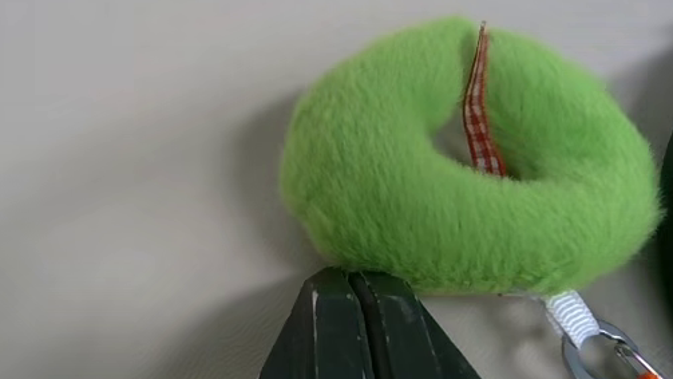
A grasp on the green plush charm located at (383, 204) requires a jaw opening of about 6.6 cm.
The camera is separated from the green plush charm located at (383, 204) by 8.4 cm.
